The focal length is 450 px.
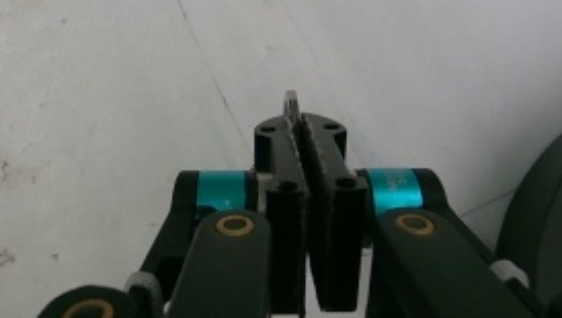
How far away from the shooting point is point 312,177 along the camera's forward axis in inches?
3.67

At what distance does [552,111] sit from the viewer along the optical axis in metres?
0.151

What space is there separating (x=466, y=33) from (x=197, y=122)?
100 millimetres

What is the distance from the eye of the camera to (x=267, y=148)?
0.110 m

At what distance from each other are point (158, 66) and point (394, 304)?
128 mm

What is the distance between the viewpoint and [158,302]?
6.9 cm

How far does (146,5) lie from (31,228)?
3.78 inches

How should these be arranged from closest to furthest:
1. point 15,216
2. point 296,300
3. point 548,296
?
point 296,300, point 548,296, point 15,216

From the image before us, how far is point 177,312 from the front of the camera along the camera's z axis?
53 mm

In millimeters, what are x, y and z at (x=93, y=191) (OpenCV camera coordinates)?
(-69, 12, 160)

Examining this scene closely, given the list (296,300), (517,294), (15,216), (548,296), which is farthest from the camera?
(15,216)

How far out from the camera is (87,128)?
16.5 centimetres

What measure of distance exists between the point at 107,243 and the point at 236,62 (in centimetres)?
8.0

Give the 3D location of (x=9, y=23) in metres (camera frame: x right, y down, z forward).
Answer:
(-0.114, -0.057, 0.175)

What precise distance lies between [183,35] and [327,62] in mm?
56

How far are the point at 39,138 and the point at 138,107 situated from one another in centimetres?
4.1

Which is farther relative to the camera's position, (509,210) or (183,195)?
(509,210)

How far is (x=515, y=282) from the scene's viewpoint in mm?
68

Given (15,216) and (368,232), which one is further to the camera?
(15,216)

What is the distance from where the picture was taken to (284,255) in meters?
0.084

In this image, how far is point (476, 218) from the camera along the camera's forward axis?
0.487 ft

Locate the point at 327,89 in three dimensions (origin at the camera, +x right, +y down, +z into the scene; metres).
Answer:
(0.016, -0.025, 0.159)

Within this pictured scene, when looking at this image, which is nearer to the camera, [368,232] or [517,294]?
[517,294]
